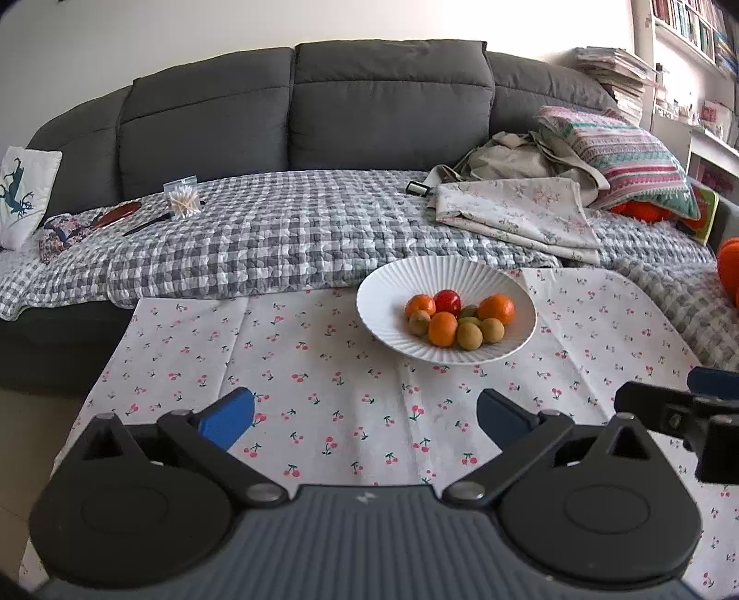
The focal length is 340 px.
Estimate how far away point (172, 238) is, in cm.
49.5
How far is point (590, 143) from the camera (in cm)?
58.8
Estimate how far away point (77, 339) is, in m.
0.464
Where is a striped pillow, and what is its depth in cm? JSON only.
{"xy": [640, 169], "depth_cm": 52.6}
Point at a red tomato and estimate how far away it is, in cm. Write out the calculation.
Position in the image: (447, 301)
Opposite edges: (433, 297), (461, 305)
Apparent size = sqrt((461 - 433)^2 + (305 - 297)^2) = 29 px
Physical size: about 3.4 cm
Distance = focal length * physical size / apparent size = 340 * 3.4 / 29 = 39.9 cm
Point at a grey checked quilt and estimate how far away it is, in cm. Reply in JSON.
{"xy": [291, 230], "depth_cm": 50.5}
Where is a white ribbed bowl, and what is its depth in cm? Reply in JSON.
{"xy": [383, 294], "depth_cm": 42.6}
